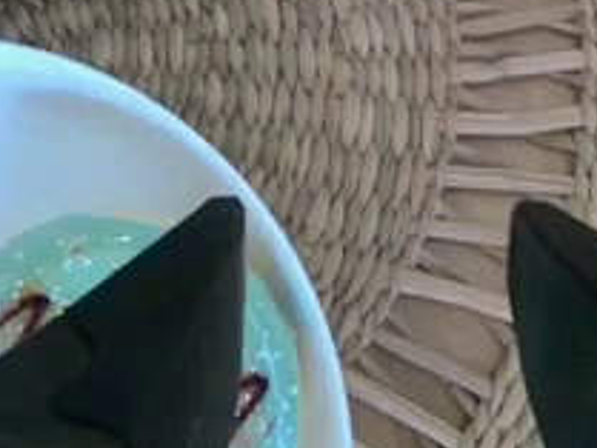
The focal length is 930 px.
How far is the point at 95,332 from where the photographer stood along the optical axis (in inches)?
2.86

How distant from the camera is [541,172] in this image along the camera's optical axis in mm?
241

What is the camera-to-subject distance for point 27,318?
0.639 ft

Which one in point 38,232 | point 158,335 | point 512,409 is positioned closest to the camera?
point 158,335

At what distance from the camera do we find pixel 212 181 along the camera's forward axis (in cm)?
21.4

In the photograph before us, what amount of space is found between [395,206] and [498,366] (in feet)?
0.151

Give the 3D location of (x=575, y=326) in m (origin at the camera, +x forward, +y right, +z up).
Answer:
(0.088, 0.026, -0.009)

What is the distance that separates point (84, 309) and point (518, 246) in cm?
5.0

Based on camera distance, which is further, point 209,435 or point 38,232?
point 38,232

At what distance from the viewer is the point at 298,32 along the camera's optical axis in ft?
0.794

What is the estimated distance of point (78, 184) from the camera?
0.754 ft

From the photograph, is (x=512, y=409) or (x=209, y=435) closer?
(x=209, y=435)

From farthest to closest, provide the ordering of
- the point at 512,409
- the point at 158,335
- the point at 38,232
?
the point at 512,409
the point at 38,232
the point at 158,335

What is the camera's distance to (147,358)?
6.9cm

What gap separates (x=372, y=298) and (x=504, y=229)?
1.50 inches

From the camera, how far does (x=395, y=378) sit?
9.19 inches

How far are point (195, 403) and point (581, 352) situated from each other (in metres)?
0.035

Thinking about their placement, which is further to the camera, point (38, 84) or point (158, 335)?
point (38, 84)

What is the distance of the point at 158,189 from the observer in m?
0.224

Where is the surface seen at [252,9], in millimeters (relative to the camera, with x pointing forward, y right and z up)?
(241, -12, 57)

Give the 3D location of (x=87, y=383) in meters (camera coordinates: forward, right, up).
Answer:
(0.065, -0.015, -0.011)

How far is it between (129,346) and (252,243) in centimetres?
14.1

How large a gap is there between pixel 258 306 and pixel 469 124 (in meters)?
0.077
